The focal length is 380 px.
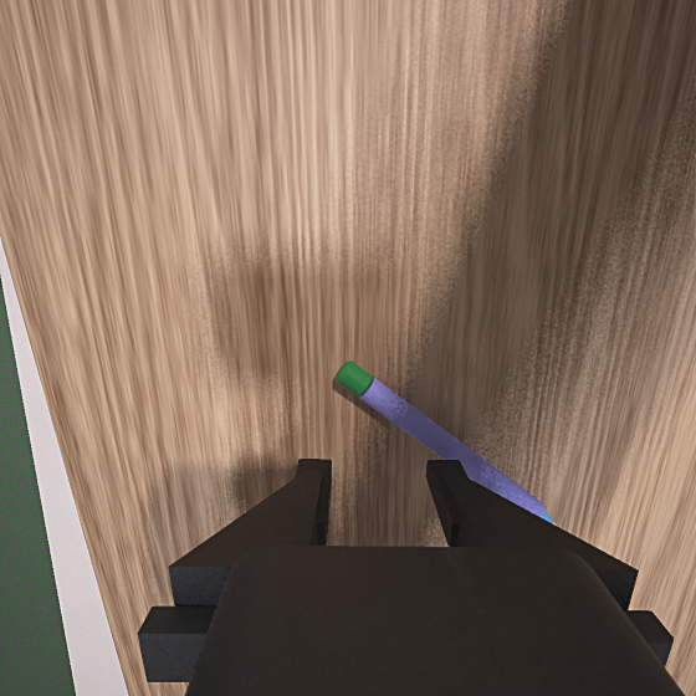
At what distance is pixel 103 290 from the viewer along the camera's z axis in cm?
11.8

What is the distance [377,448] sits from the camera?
5.32 inches

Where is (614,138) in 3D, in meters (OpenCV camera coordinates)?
(0.074, -0.058, 0.105)

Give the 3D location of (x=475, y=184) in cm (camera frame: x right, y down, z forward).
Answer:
(3.7, -4.7, 10.8)

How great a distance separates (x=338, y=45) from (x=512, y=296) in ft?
0.279

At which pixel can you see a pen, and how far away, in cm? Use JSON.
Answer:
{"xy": [434, 436], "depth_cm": 12.4}

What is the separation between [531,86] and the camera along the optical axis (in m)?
0.101

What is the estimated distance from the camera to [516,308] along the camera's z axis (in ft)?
0.392

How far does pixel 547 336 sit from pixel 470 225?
44mm

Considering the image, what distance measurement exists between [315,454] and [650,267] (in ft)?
0.406

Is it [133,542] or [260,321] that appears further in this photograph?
[133,542]

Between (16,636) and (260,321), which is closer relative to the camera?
(260,321)

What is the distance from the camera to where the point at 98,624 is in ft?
0.536

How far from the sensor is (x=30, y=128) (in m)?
0.104

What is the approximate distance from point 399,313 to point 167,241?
0.074 m

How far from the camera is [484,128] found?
0.341 feet

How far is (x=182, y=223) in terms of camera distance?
4.39 inches

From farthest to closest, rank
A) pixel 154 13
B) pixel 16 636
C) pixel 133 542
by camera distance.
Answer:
1. pixel 16 636
2. pixel 133 542
3. pixel 154 13
